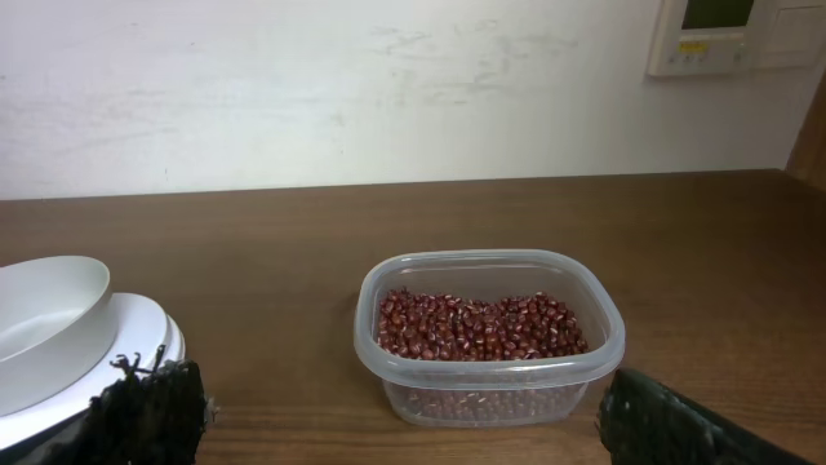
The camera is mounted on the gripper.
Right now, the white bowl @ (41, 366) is 26.6 cm from the gripper tips.
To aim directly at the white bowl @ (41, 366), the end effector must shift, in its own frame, down.
